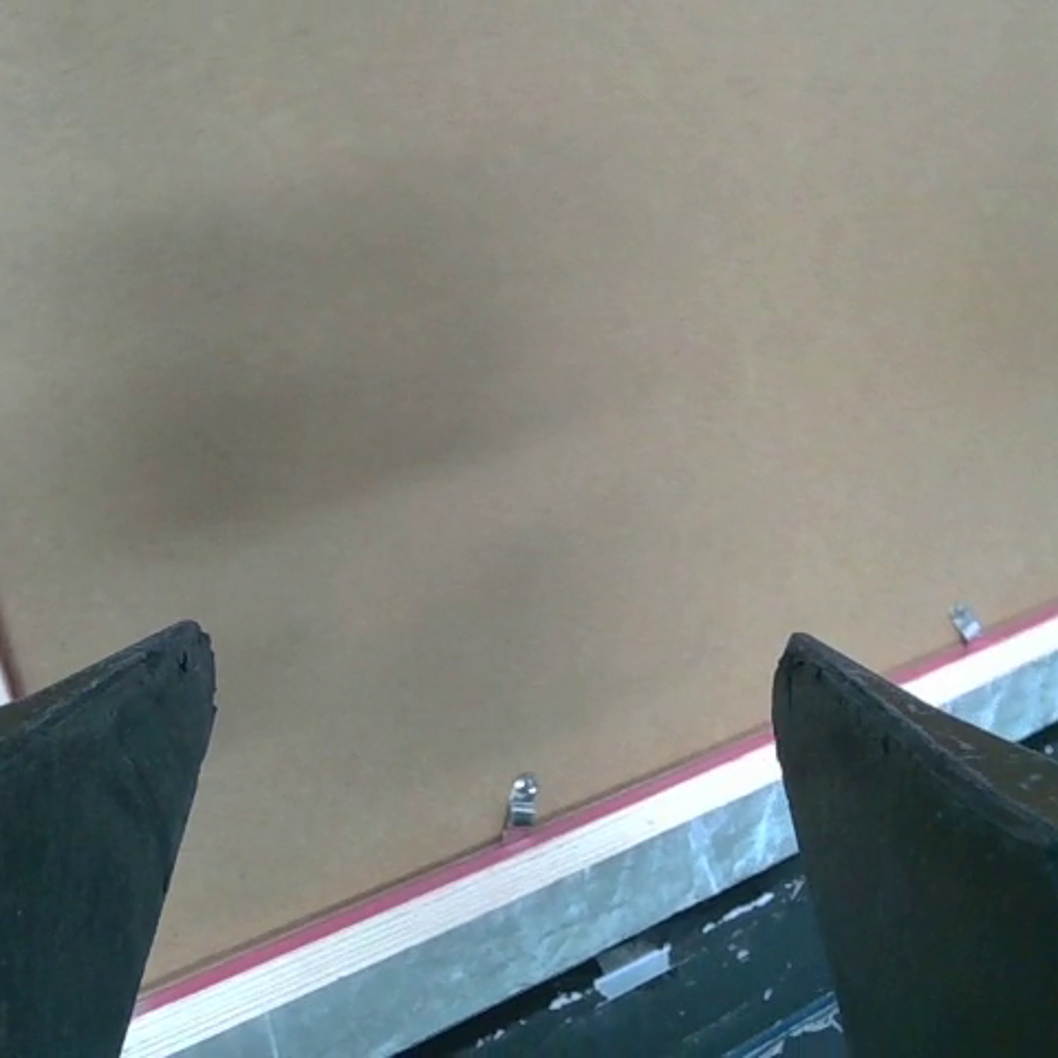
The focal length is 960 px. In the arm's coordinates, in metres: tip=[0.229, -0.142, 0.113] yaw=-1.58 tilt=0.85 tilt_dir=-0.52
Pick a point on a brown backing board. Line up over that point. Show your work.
Brown backing board: at (413, 298)
Where the gripper would land: (309, 539)
Gap right in the image ≈ 0.027 m
Gap up in the image ≈ 0.060 m
Image right, in the arm's axes = (cos(yaw), sin(yaw)) = (cos(-1.58), sin(-1.58)) = (-0.009, -1.000)
Image up, in the arm's axes = (-sin(yaw), cos(yaw)) = (1.000, -0.009)
Move = gap right · image right + gap up · image up = 0.027 · (-0.009, -1.000) + 0.060 · (1.000, -0.009) = (0.060, -0.028) m
Target = tip + move = (0.229, -0.142) + (0.060, -0.028) = (0.289, -0.170) m
Distance to move = √(0.060² + (-0.028)²) = 0.066 m
Lined up before moving (within 0.02 m)? 0.066 ≥ 0.02, so no
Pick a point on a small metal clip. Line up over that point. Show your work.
Small metal clip: at (523, 794)
Where the gripper would land: (309, 539)
Gap right in the image ≈ 0.063 m
Gap up in the image ≈ -0.083 m
Image right, in the arm's axes = (cos(yaw), sin(yaw)) = (cos(-1.58), sin(-1.58)) = (-0.009, -1.000)
Image up, in the arm's axes = (-sin(yaw), cos(yaw)) = (1.000, -0.009)
Move = gap right · image right + gap up · image up = 0.063 · (-0.009, -1.000) + (-0.083) · (1.000, -0.009) = (-0.084, -0.062) m
Target = tip + move = (0.229, -0.142) + (-0.084, -0.062) = (0.145, -0.204) m
Distance to move = √((-0.084)² + (-0.062)²) = 0.104 m
Lined up before moving (within 0.02 m)? 0.104 ≥ 0.02, so no
